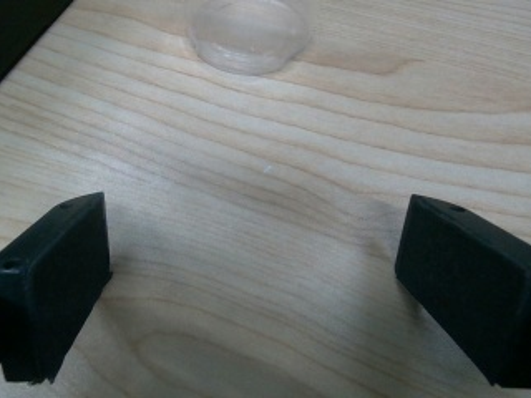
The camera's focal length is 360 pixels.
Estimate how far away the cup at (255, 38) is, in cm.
14.3
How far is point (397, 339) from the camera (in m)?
0.09
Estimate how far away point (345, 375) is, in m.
0.09
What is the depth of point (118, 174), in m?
0.12
